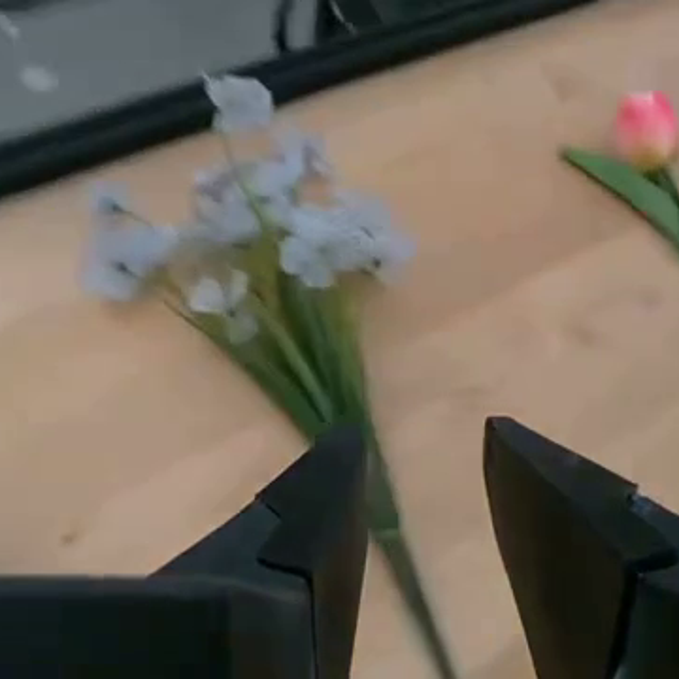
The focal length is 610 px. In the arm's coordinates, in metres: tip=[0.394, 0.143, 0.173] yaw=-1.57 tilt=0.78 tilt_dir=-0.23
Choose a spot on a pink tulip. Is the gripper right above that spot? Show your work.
Pink tulip: pixel (647, 129)
Spot straight below the gripper: (301, 544)
Error right in the image ≈ 0.184 m
Error up in the image ≈ 0.227 m
Image right, in the arm's axes = (cos(yaw), sin(yaw)) = (cos(-1.57), sin(-1.57)) = (0.001, -1.000)
Image up, in the arm's axes = (-sin(yaw), cos(yaw)) = (1.000, 0.001)
Move = error right × image right + error up × image up = 0.184 × (0.001, -1.000) + 0.227 × (1.000, 0.001) = (0.227, -0.184) m
Target = tip + move = (0.394, 0.143) + (0.227, -0.184) = (0.621, -0.041) m
Distance to move = √(0.227² + (-0.184)²) = 0.292 m
Lined up (within 0.02 m)? 0.292 ≥ 0.02, so no
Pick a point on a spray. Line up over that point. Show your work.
Spray: pixel (251, 234)
Spot straight below the gripper: (301, 544)
Error right in the image ≈ -0.033 m
Error up in the image ≈ 0.134 m
Image right, in the arm's axes = (cos(yaw), sin(yaw)) = (cos(-1.57), sin(-1.57)) = (0.001, -1.000)
Image up, in the arm's axes = (-sin(yaw), cos(yaw)) = (1.000, 0.001)
Move = error right × image right + error up × image up = -0.033 × (0.001, -1.000) + 0.134 × (1.000, 0.001) = (0.134, 0.033) m
Target = tip + move = (0.394, 0.143) + (0.134, 0.033) = (0.528, 0.176) m
Distance to move = √(0.134² + 0.033²) = 0.138 m
Lined up already (within 0.02 m)? 0.138 ≥ 0.02, so no
